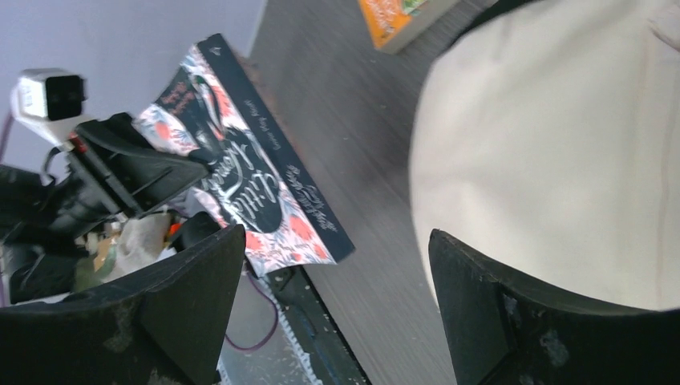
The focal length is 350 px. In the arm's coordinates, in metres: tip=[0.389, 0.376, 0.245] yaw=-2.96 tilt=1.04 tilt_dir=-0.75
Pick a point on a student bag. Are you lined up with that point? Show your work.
Student bag: at (561, 136)
Spot straight below the gripper: (499, 197)
Offset right in the picture ≈ 0.040 m
Offset up in the picture ≈ 0.048 m
Picture right, in the arm's axes = (cos(yaw), sin(yaw)) = (cos(-2.96), sin(-2.96)) = (-0.984, -0.181)
Picture up, in the arm's axes = (-sin(yaw), cos(yaw)) = (0.181, -0.984)
Move = offset right · picture right + offset up · picture up = 0.040 · (-0.984, -0.181) + 0.048 · (0.181, -0.984) = (-0.031, -0.054) m
Goal = tip + move = (0.389, 0.376) + (-0.031, -0.054) = (0.358, 0.322) m
Length of the move = √((-0.031)² + (-0.054)²) = 0.062 m
Lined up (within 0.02 m)? 0.062 ≥ 0.02, so no
